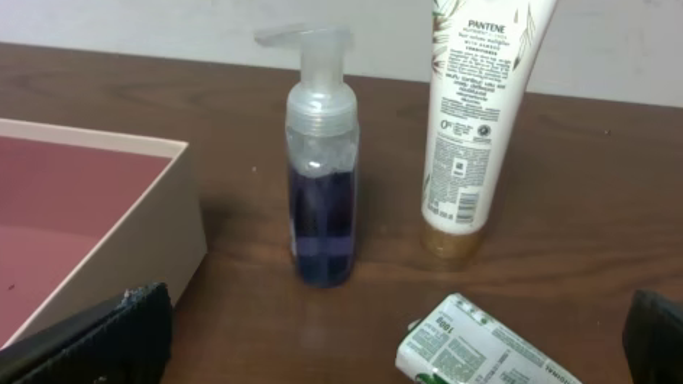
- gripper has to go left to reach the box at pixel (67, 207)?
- yes
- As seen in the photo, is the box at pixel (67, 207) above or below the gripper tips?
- In the photo, the box at pixel (67, 207) is above the gripper tips.
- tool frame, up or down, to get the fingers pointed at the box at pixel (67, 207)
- The gripper should go down.
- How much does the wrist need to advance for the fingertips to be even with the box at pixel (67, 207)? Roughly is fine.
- Around 20cm to go.
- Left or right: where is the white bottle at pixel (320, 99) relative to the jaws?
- I'm going with left.
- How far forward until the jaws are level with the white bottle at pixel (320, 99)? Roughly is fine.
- 18cm from the fingertips.
